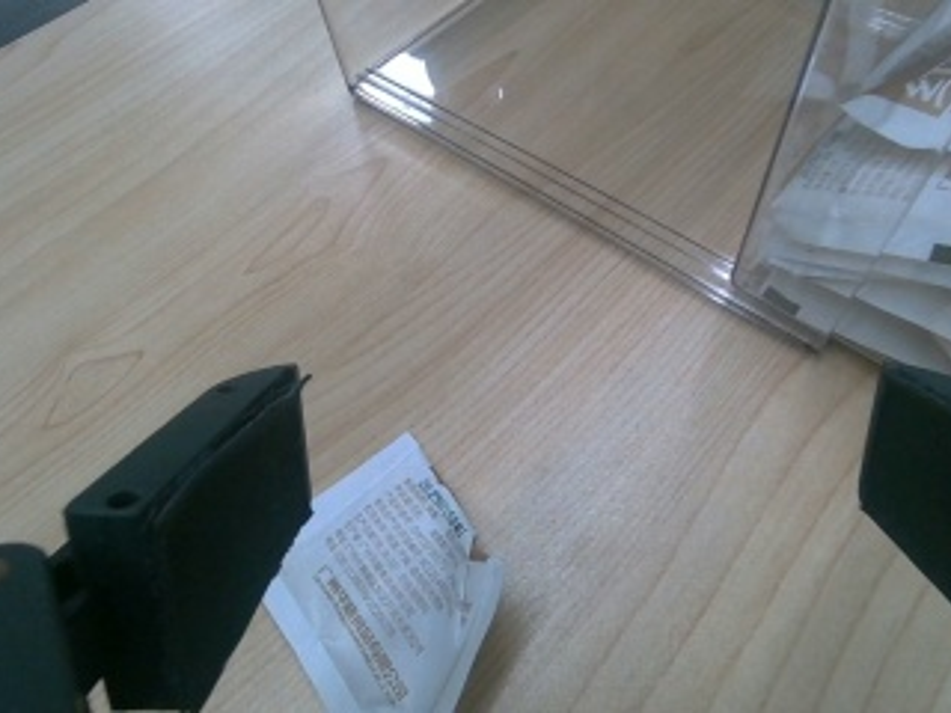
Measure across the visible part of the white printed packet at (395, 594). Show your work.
Actual size ≈ 4.6 cm
Edge pixels: (301, 660), (474, 539)
Size in the image = √((474 - 301)² + (660 - 539)²) = 211 px
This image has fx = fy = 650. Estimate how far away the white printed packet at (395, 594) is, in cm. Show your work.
Depth = focal length × actual size / size in the image = 650 × 4.6 / 211 = 14.2 cm
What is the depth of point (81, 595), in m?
0.06
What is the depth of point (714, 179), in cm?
20.7
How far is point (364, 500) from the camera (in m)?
0.16
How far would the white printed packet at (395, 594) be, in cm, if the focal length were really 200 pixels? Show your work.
Depth = focal length × actual size / size in the image = 200 × 4.6 / 211 = 4.4 cm
